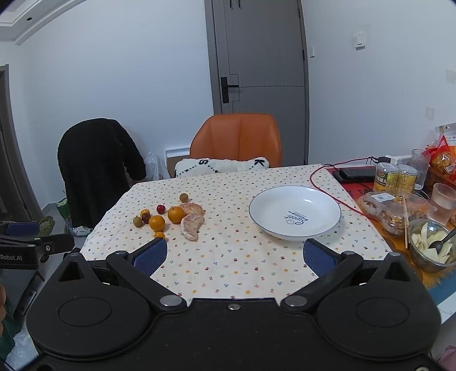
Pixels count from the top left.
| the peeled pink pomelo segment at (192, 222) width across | 4.2 cm |
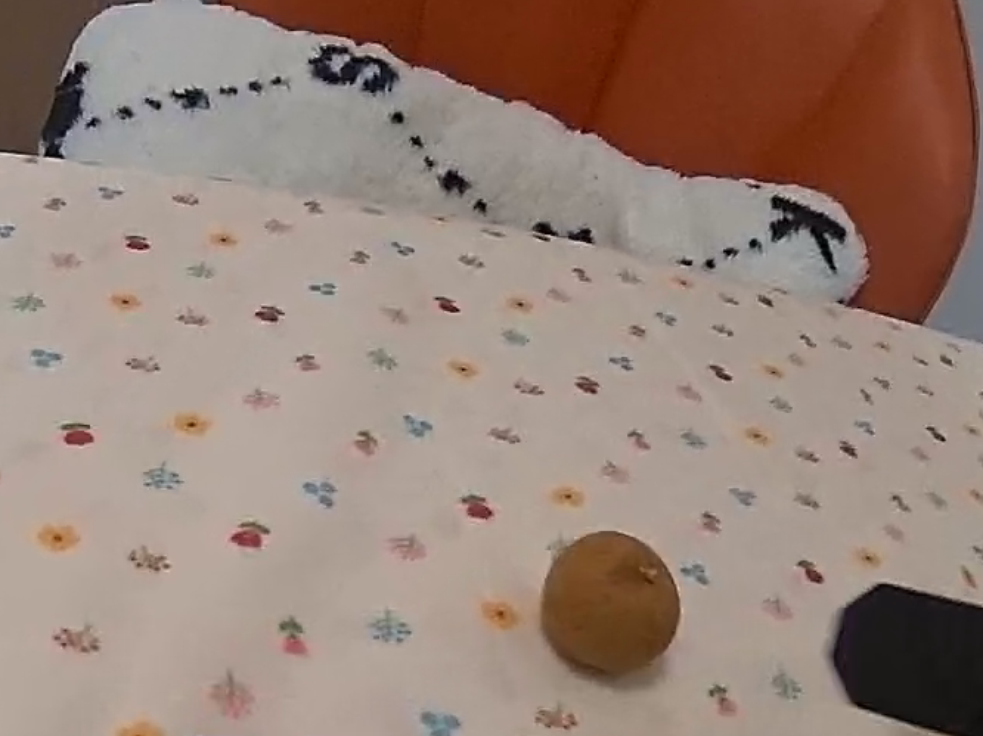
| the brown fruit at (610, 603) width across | 2.7 cm |
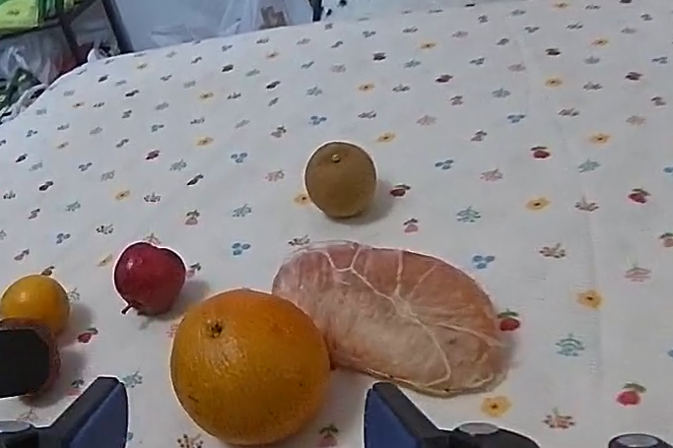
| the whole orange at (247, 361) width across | 4.1 cm |
